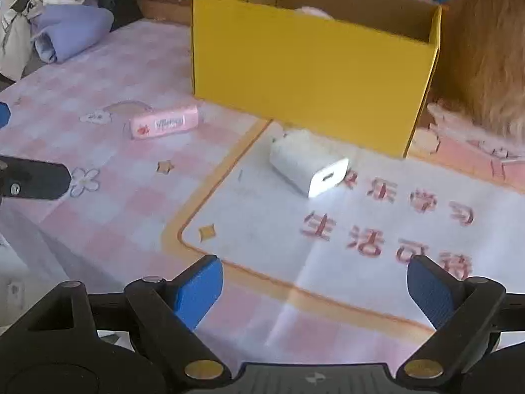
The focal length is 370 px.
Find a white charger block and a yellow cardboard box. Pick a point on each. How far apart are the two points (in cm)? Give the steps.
White charger block: at (301, 158), depth ≈ 29.4 cm
Yellow cardboard box: at (351, 77), depth ≈ 32.0 cm
Offset across the image ≈ 8.4 cm
Depth offset = 32.0 − 29.4 = 2.6 cm
Total distance = √(offset across the image² + depth offset²) = √(8.4² + 2.6²) = 8.8 cm
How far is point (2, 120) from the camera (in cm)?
18.0
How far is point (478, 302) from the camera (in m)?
0.078
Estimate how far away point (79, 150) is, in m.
0.301
